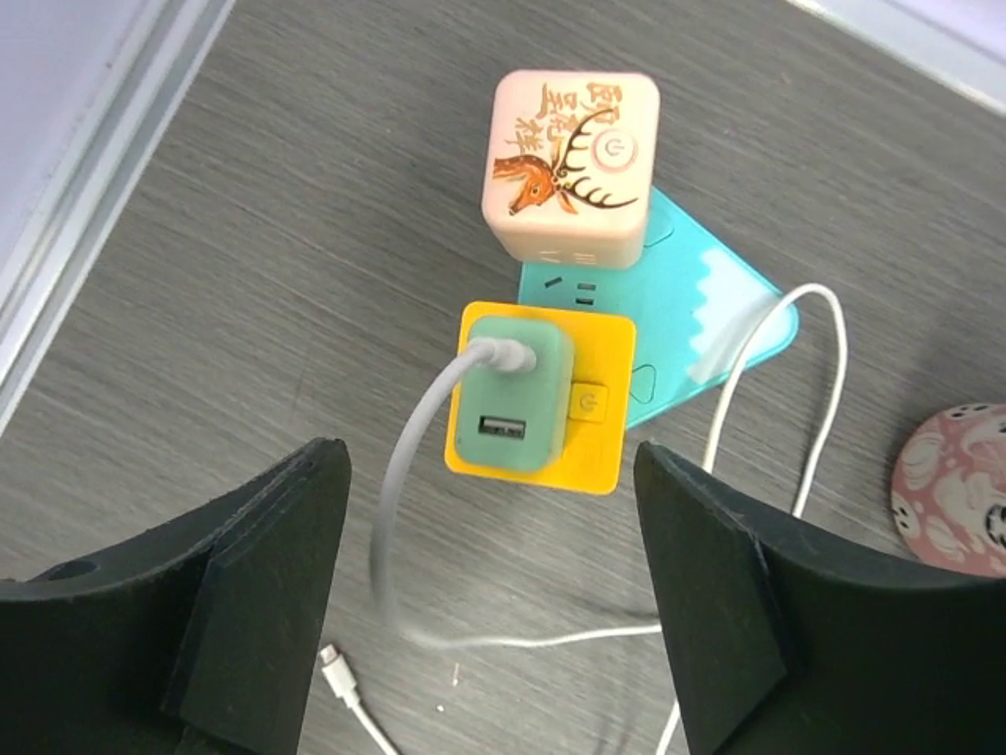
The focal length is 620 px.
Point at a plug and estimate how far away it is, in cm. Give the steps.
Location: (514, 397)
Opposite edges: (504, 468), (524, 320)
Size in pixels = √((524 - 504)² + (468 - 320)²) = 149 px
True size ≈ 4.5 cm
Distance from the camera = focal length · true size / size in pixels = 620 · 4.5 / 149 = 18.7 cm
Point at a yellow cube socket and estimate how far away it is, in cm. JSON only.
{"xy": [588, 464], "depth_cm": 20.0}
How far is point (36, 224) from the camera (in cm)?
29.0
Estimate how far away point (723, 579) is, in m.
0.09
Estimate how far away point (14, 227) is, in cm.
28.9
